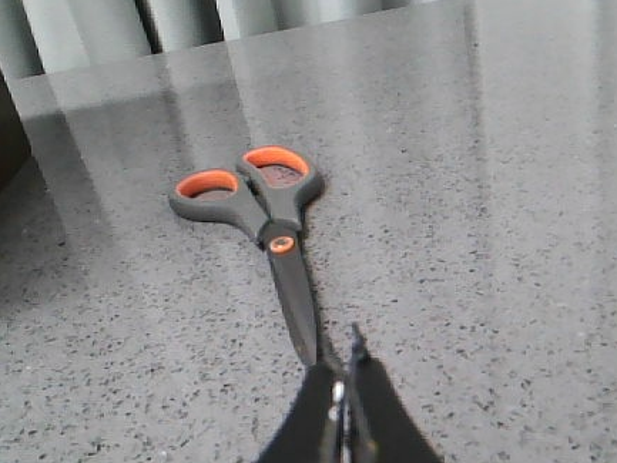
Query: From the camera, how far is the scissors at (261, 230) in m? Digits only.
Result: 0.328
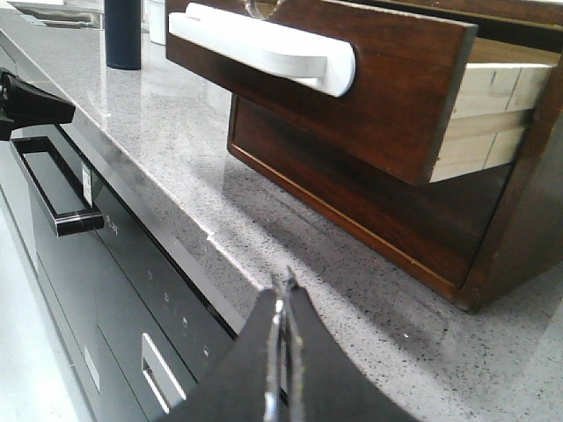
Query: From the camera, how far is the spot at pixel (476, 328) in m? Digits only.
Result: 0.305
